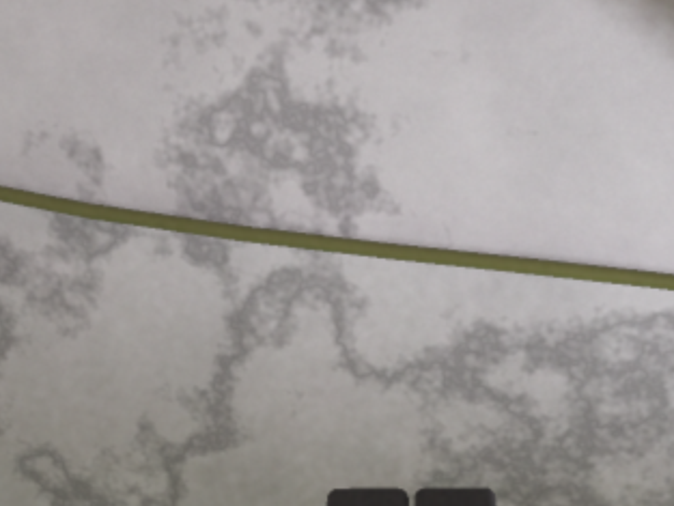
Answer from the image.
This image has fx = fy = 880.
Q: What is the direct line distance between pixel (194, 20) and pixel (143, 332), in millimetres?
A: about 138 millimetres
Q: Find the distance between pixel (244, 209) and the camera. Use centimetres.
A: about 36.5 centimetres
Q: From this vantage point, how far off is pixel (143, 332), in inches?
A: about 15.6 inches
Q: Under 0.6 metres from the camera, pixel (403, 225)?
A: yes
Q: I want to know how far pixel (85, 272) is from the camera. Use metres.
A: about 0.390 metres
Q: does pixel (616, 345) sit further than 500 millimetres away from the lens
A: no
